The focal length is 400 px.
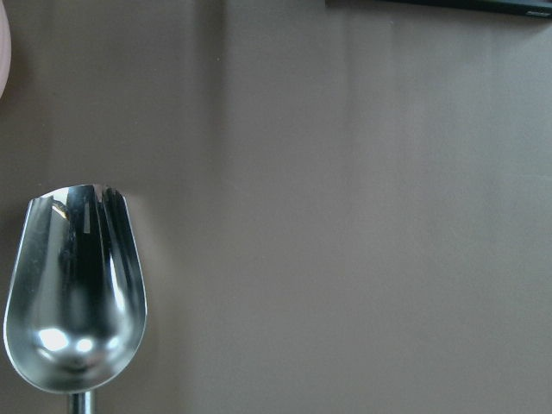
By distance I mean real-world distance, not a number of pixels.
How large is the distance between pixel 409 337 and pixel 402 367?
2.5 centimetres

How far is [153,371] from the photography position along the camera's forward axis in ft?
1.028

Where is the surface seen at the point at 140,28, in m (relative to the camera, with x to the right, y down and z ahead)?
(-0.109, -0.140, 0.316)

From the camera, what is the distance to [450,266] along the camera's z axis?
331mm

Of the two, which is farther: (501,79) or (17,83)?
(501,79)

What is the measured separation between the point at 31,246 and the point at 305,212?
203 millimetres

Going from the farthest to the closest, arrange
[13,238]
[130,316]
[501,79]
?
[501,79], [13,238], [130,316]

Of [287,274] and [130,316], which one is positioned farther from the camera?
[287,274]

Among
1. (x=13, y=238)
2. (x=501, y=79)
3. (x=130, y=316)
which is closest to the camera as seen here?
(x=130, y=316)

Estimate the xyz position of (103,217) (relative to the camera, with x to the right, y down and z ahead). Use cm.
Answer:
(-12.9, 0.9, 29.6)

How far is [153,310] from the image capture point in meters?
0.315

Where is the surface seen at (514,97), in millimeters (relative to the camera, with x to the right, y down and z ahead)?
(200, -92, 336)

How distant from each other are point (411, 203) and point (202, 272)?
18.0 cm

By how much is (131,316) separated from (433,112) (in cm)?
28.4

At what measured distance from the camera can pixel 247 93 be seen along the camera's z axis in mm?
321

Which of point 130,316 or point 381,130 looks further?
point 381,130

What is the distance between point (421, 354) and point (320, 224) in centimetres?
13.6

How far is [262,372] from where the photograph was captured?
31.9 cm

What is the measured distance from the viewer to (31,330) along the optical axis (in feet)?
0.894

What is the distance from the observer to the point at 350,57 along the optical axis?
0.327m

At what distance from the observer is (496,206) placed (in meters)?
0.334

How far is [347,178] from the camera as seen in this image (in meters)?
0.326

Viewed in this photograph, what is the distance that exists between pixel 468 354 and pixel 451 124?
0.191 metres
